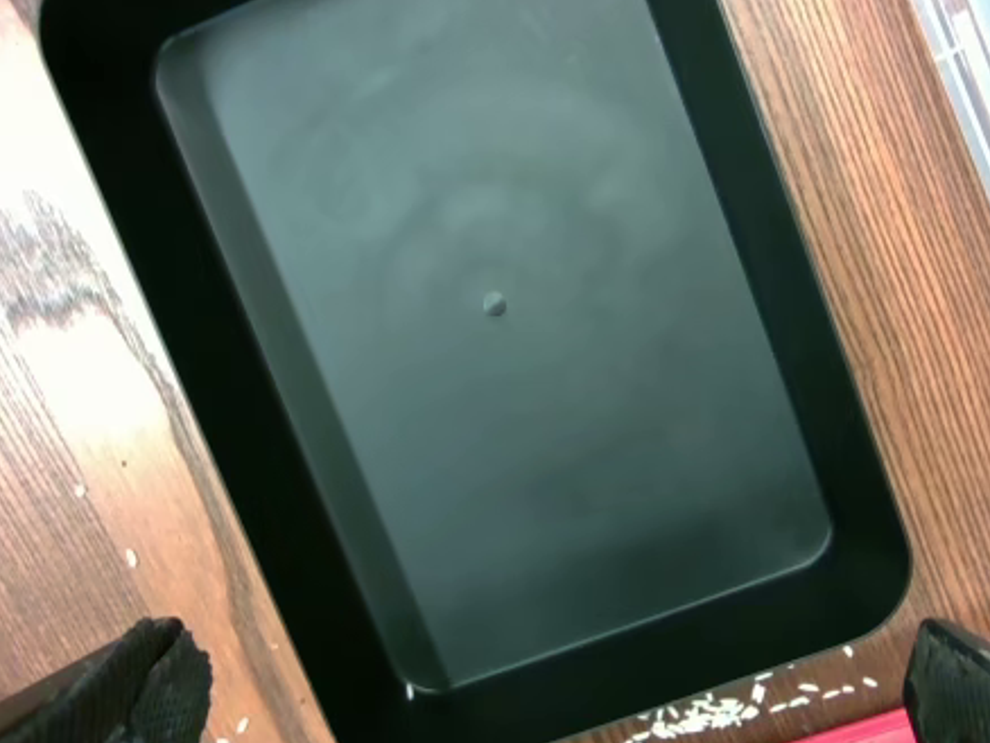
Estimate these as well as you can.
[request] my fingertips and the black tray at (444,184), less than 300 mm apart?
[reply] yes
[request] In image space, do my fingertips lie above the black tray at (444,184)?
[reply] no
